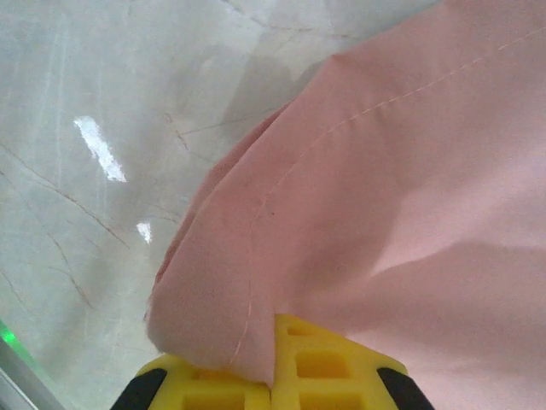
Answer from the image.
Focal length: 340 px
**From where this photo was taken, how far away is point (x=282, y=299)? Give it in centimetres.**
9.8

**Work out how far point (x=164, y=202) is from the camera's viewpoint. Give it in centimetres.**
9.4

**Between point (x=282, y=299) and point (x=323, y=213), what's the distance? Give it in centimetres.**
2.8

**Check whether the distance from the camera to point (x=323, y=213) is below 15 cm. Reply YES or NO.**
YES

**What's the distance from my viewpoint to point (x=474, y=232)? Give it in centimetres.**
9.9

